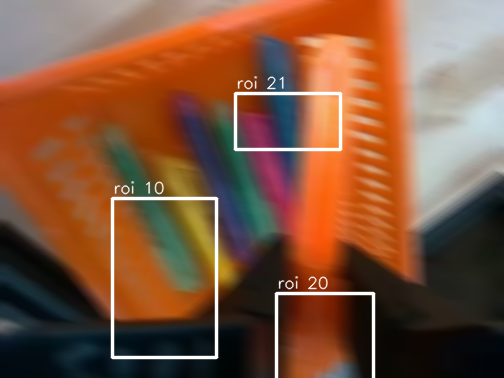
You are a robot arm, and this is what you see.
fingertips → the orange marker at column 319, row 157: 0.041 m
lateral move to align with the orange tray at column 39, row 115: 0.079 m left
